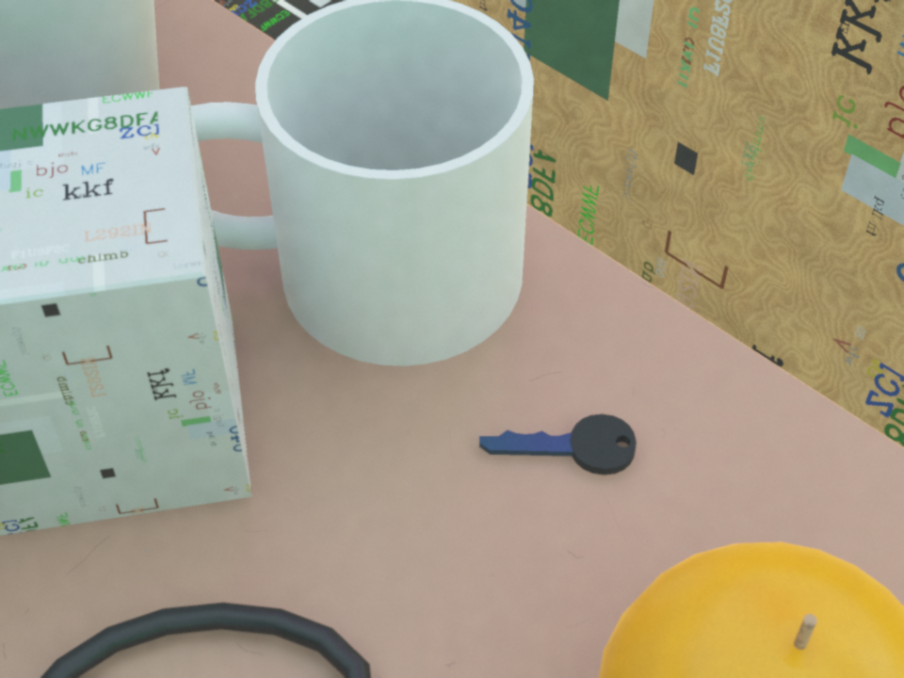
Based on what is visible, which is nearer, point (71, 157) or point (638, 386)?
point (71, 157)

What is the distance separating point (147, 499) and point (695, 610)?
0.156 metres

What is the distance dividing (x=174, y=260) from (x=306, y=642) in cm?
10.3

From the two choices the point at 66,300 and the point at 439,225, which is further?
the point at 439,225

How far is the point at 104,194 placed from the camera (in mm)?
323

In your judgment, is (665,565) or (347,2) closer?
(665,565)

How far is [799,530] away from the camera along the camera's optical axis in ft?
1.224

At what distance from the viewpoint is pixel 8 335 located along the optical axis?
1.022ft

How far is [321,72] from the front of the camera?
0.402 meters

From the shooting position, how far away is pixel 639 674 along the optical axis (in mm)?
286

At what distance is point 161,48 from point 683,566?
0.951ft

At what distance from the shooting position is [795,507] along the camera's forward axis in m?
0.378

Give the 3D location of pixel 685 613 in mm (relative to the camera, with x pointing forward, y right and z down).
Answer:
(287, 48, 56)

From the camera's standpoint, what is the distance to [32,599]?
0.360 m

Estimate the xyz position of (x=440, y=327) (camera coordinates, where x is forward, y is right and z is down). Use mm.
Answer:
(397, -3, -3)

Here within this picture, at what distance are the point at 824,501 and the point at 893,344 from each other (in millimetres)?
508

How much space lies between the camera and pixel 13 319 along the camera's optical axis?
0.308m
